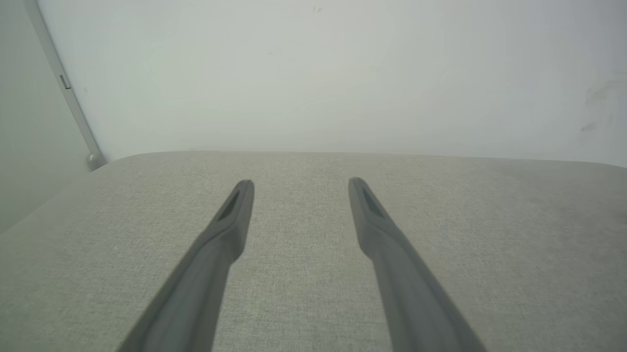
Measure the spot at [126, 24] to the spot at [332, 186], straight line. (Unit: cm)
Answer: 62.3 cm
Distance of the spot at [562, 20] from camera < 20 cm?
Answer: no
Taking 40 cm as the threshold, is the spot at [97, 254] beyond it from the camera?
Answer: no
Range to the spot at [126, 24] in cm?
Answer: 53.7 cm
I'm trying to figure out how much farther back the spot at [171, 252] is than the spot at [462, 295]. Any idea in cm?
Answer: 3.7 cm
